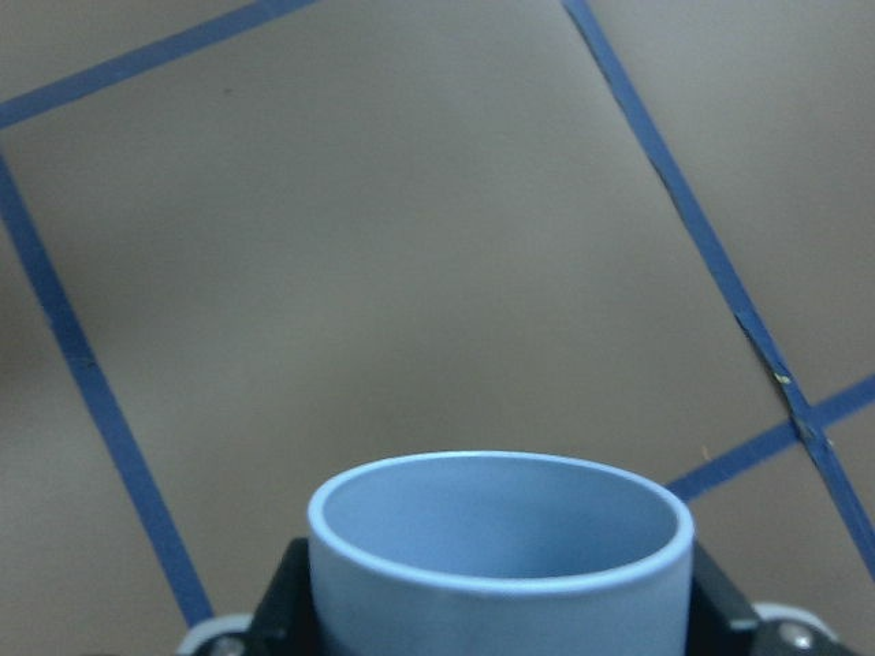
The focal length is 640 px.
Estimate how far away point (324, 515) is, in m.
0.131
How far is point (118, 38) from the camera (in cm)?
24.4
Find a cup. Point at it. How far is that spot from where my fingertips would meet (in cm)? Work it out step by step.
Where the fingertips would meet: at (487, 558), depth ≈ 16.0 cm
Cup: at (454, 552), depth ≈ 14.3 cm
Ahead = object depth - fingertip depth = 14.3 - 16.0 = -1.7 cm
Right of the fingertips ≈ -0.9 cm
Down from the fingertips ≈ -0.8 cm
Straight-line distance = sqrt(ahead^2 + right^2 + down^2) = sqrt((-1.7)^2 + (-0.9)^2 + (-0.8)^2) = 2.1 cm
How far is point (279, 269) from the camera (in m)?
0.240
